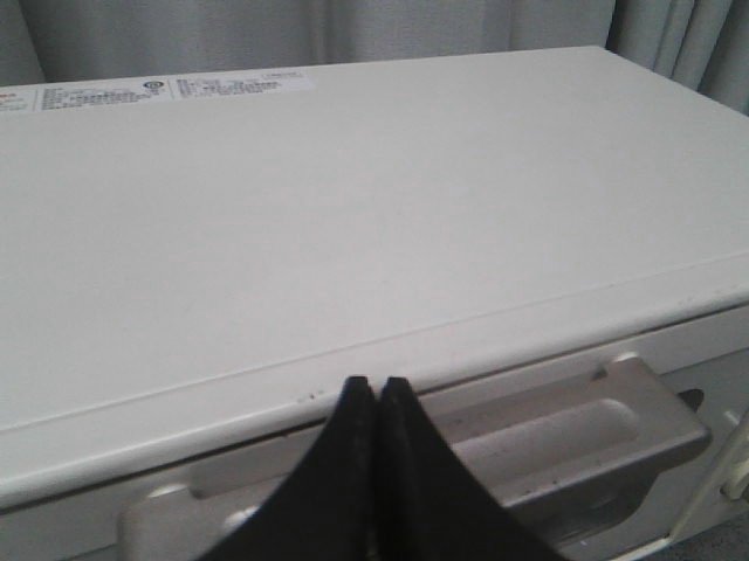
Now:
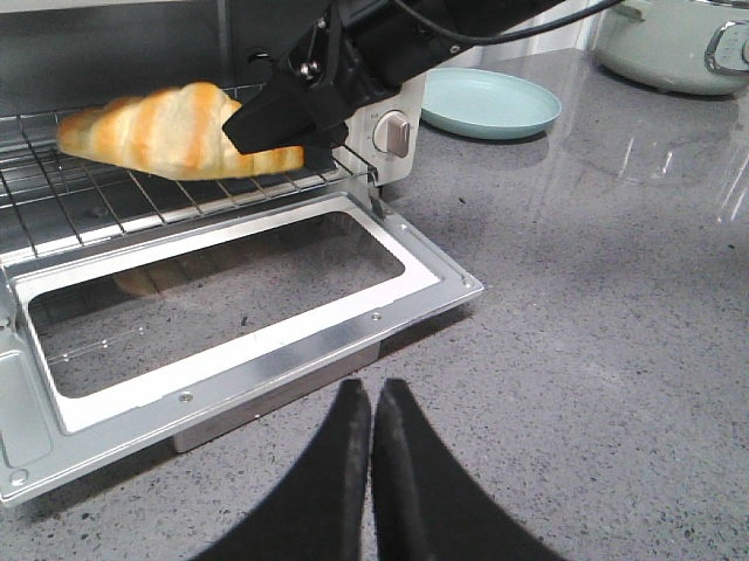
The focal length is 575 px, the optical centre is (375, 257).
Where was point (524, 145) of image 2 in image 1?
out of view
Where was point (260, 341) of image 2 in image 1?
out of view
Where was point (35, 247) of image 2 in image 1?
out of view
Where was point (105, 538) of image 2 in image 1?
out of view
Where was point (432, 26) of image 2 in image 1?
moved
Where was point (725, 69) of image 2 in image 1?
out of view
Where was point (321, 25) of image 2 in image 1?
moved
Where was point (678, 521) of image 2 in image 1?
out of view
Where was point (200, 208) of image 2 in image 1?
out of view
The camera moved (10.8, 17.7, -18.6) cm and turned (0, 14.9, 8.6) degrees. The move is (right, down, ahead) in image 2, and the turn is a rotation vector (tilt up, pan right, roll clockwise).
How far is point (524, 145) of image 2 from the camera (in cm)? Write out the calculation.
Same point in image 1: out of view, so can't triangulate
Estimated depth ≈ 66.4 cm
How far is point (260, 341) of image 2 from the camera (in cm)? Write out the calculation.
Same point in image 1: out of view, so can't triangulate
Estimated depth ≈ 33.3 cm
